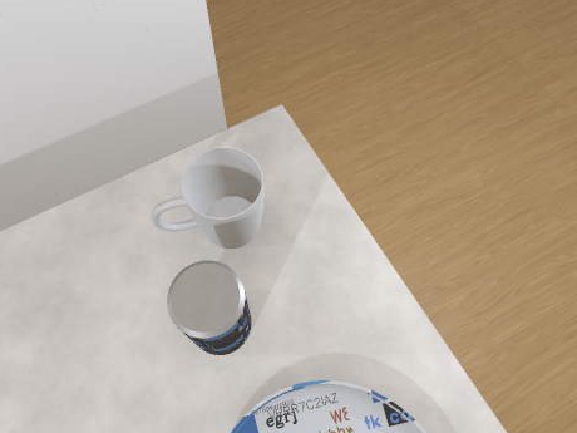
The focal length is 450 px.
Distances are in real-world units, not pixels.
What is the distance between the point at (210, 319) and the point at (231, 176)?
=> 8 inches.
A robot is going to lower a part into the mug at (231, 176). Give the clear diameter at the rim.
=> 3 inches.
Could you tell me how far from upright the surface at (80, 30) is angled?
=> 0 degrees.
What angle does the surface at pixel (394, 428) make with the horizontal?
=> 20 degrees.
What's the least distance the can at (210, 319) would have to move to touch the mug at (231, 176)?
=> 2 inches.
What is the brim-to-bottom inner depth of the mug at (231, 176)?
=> 4 inches.
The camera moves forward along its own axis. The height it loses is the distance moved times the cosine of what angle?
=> 24 degrees.
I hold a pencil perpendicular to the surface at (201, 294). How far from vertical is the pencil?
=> 0 degrees.
